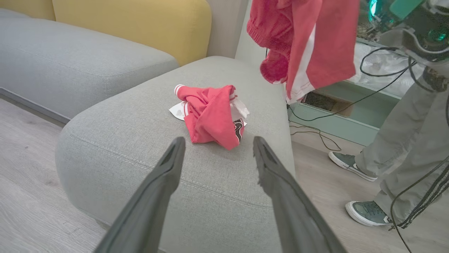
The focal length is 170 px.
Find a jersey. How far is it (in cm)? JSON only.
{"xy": [209, 116], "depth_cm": 30.8}
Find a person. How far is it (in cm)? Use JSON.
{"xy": [403, 140], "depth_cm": 71.0}
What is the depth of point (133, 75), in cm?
69.8
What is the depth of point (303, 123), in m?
1.386
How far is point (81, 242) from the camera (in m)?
0.455
